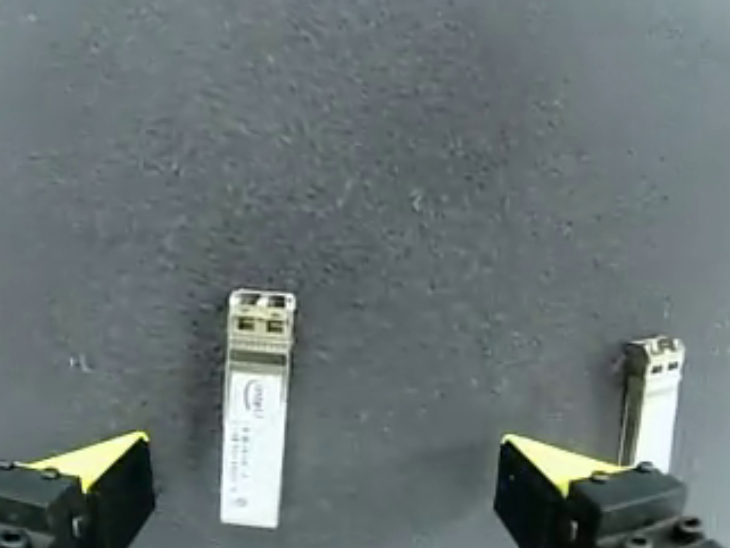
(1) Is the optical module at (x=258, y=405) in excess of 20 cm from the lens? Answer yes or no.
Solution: No
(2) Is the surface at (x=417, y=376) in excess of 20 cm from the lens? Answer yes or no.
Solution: No
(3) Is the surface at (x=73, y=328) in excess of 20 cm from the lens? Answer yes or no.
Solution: No
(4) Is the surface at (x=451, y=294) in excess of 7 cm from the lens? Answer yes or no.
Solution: Yes
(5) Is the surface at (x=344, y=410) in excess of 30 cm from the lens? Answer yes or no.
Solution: No
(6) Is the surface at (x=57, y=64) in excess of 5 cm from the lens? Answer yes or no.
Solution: Yes
